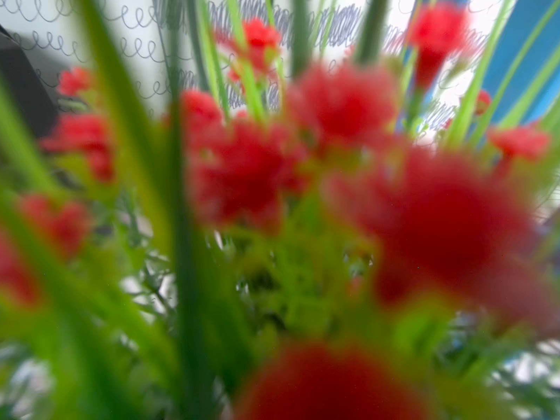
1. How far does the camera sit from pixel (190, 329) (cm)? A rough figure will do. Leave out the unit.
5
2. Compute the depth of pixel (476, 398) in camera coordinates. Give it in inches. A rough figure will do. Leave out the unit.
2
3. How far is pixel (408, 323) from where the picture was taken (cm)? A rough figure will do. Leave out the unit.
5
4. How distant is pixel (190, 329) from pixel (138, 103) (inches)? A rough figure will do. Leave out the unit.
2
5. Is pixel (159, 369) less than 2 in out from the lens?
Nope.
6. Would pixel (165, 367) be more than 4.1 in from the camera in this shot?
Nope.
